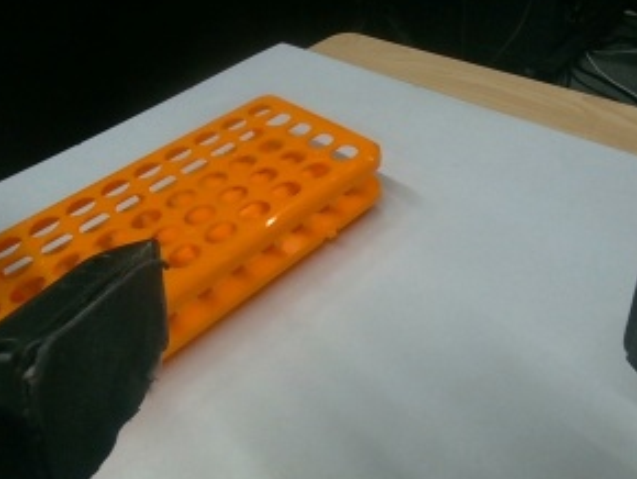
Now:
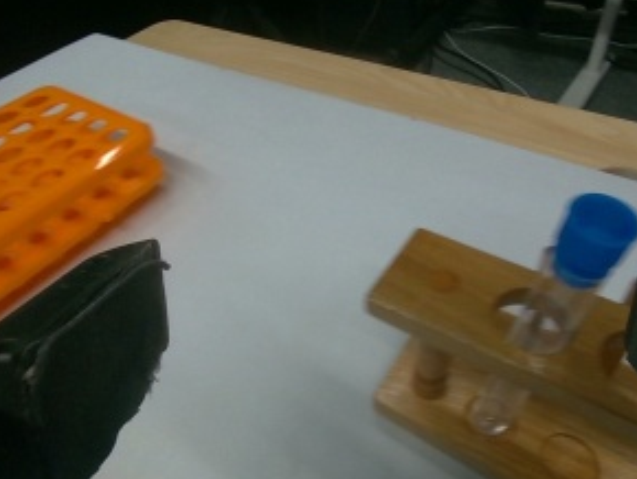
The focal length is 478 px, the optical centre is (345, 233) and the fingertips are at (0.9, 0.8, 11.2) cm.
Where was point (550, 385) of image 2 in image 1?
out of view
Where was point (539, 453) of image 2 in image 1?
out of view
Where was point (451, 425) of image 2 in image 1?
out of view
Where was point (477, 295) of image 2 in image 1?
out of view
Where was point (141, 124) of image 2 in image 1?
[370, 142]
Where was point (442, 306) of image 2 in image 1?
out of view
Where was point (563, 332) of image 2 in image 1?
out of view
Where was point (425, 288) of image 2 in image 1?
out of view
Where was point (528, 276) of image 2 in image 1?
out of view
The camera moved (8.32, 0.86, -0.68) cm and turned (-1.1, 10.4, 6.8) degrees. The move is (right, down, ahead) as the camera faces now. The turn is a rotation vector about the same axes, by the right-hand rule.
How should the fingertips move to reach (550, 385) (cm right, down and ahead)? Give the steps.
Match in image 1: out of view, so can't triangulate
Estimated depth ≈ 12.4 cm
Right of the camera = (x - centre x) · depth / focal length = (550 - 345) · 12.4 / 478 = 5.3 cm
Down from the camera = (y - centre y) · depth / focal length = (385 - 233) · 12.4 / 478 = 3.9 cm
Offset = (right, down, depth) - fingertips = (5.3, 3.9, 12.4) - (0.9, 0.8, 11.2) = (4.4, 3.1, 1.2) cm
Would closing now pinch that exact spot? no
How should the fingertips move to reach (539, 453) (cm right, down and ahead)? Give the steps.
Match in image 1: out of view, so can't triangulate
Estimated depth ≈ 17.5 cm
Right of the camera = (x - centre x) · depth / focal length = (539 - 345) · 17.5 / 478 = 7.1 cm
Down from the camera = (y - centre y) · depth / focal length = (453 - 233) · 17.5 / 478 = 8.1 cm
Offset = (right, down, depth) - fingertips = (7.1, 8.1, 17.5) - (0.9, 0.8, 11.2) = (6.2, 7.3, 6.3) cm
Would closing now pinch that exact spot? no
